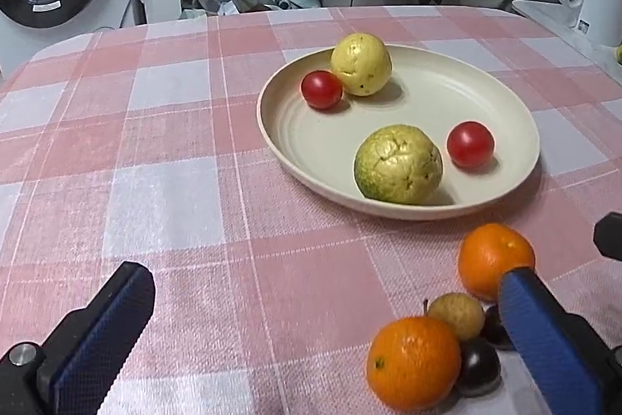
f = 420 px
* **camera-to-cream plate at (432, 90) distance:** 33.9 centimetres
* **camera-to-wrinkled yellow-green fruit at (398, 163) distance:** 20.4 centimetres
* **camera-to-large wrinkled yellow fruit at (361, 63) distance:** 30.1 centimetres
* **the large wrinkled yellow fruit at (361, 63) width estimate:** 4.3 centimetres
